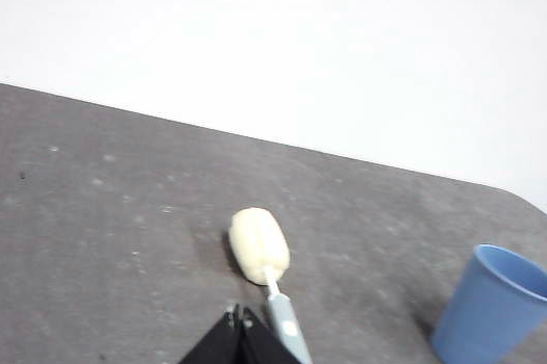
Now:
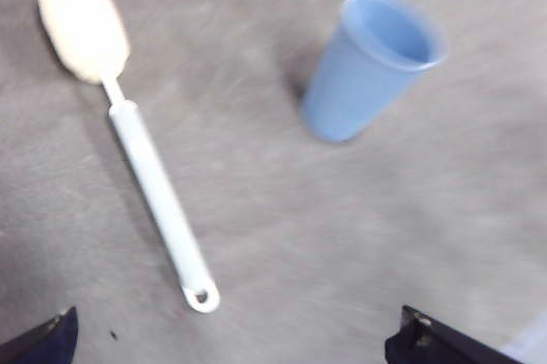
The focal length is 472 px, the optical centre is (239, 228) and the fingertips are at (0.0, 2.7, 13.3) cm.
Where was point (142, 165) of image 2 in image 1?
[290, 341]
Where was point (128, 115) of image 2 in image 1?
[283, 304]
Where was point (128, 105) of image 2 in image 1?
[283, 297]
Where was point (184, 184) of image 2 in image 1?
out of view
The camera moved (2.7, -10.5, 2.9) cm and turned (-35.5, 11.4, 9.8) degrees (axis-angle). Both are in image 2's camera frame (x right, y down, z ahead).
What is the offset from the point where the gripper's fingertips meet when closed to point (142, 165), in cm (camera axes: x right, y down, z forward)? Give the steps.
Same point in image 1: (290, 341)
Lens distortion: small
With the camera's turn undone = (290, 341) rotated by (35.5, -11.4, -9.8) degrees = (186, 35)
Shift in y = 35 − 165 = -130 px
Pixels from centre = 35 − 228 = -193 px
Depth = (focal length × move down − pixels from centre × move ahead) / shift = (472 × (-10.5) − (-193) × 2.9) / (-130) = (-4956 − (-559.7)) / (-130) = -4396.3 / (-130) = 33.8 cm
Right of the camera = (x − centre x) × depth / focal length = (142 − 239) × 33.8 / 472 = -6.9 cm
Down from the camera = (y − centre y) × depth / focal length = (165 − 228) × 33.8 / 472 = -4.5 cm
Offset = (right, down, depth) − fingertips = (-6.9, -4.5, 33.8) − (0.0, 2.7, 13.3) = (-6.9, -7.2, 20.5) cm
If I closed now, would that point be between the fingertips? no
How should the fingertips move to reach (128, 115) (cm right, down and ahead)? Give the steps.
Same point in image 1: (283, 304)
Lens distortion: small
With the camera's turn undone = (283, 304) rotated by (35.5, -11.4, -9.8) degrees = (171, -6)
Shift in y = -6 − 115 = -121 px
Pixels from centre = -6 − 228 = -234 px
Depth = (focal length × move down − pixels from centre × move ahead) / shift = (472 × (-10.5) − (-234) × 2.9) / (-121) = (-4956 − (-678.6)) / (-121) = -4277.4 / (-121) = 35.4 cm
Right of the camera = (x − centre x) × depth / focal length = (128 − 239) × 35.4 / 472 = -8.3 cm
Down from the camera = (y − centre y) × depth / focal length = (115 − 228) × 35.4 / 472 = -8.5 cm
Offset = (right, down, depth) − fingertips = (-8.3, -8.5, 35.4) − (0.0, 2.7, 13.3) = (-8.3, -11.2, 22.1) cm
If I closed now, would that point be between the fingertips? no
